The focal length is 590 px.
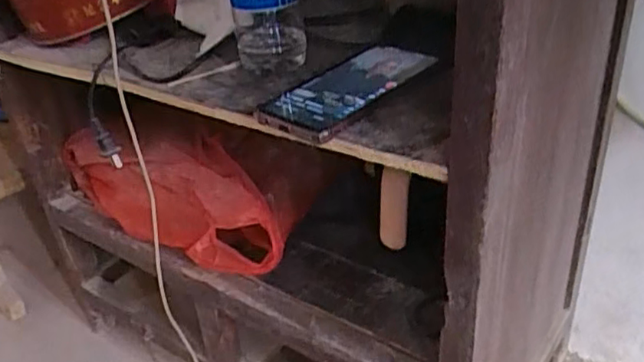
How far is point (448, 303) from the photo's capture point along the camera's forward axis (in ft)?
1.451

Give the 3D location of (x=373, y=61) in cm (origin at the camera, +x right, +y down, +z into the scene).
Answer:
(4.6, -10.5, 52.3)

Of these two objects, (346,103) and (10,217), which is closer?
(346,103)

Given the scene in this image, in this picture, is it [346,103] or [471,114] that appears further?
[346,103]

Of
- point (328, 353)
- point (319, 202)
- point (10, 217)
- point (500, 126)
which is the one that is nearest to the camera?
point (500, 126)

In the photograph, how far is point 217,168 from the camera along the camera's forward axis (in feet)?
2.090

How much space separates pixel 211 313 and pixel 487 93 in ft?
1.489

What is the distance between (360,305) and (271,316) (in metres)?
0.092

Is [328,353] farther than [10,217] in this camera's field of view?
No

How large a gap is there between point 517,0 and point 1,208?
1.276 m

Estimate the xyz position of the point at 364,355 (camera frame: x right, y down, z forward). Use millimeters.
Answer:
(39, 161, 549)

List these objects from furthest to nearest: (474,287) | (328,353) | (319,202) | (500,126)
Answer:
(319,202) > (328,353) > (474,287) > (500,126)

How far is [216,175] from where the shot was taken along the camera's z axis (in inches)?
24.80

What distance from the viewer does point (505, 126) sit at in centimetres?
37.0

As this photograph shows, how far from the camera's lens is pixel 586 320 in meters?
0.832

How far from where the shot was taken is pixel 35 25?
67.0 centimetres

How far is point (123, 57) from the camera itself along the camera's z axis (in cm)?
58.6

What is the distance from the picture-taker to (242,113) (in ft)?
1.611

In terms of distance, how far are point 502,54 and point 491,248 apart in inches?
5.82

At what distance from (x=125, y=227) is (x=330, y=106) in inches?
14.73

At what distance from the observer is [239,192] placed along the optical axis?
1.998 ft

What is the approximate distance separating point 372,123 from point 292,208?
10.62 inches

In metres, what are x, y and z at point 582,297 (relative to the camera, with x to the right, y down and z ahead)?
(0.356, 0.160, 0.812)
